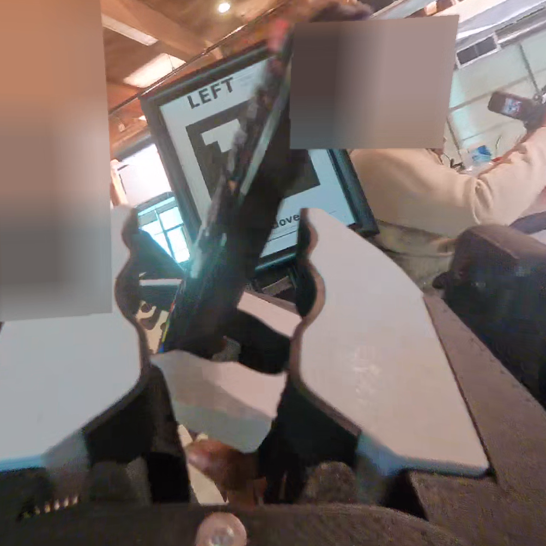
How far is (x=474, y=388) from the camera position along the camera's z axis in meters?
0.079

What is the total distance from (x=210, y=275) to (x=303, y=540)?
98mm

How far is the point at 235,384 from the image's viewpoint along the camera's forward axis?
0.156 metres

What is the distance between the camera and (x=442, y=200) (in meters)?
0.907

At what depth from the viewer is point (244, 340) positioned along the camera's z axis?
0.217 m

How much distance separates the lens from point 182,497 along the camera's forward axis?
0.598 ft

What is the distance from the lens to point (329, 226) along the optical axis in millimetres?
117

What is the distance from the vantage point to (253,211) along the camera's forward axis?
132 millimetres

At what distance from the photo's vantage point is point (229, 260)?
0.467 feet

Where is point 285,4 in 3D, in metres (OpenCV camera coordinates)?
(0.086, -2.824, 4.415)

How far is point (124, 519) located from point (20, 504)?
0.016 m

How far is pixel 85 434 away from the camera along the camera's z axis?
0.064m

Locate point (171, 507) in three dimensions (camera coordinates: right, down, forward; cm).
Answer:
(-1.3, 2.8, 5.4)

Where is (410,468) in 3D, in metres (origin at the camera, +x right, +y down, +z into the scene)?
(0.018, 0.027, 0.067)
